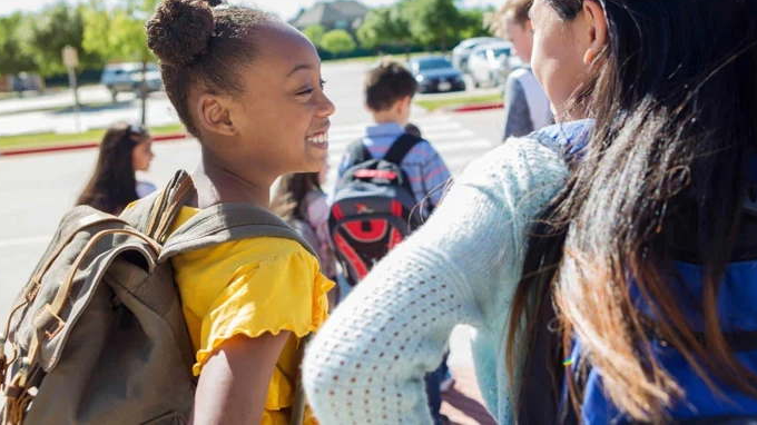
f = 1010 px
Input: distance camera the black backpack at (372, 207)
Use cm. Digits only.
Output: 259.7
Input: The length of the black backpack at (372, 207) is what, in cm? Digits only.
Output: 41.0
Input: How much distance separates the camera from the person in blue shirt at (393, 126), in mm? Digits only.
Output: 2780
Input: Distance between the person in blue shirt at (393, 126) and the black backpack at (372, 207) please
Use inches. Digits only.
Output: 11.2
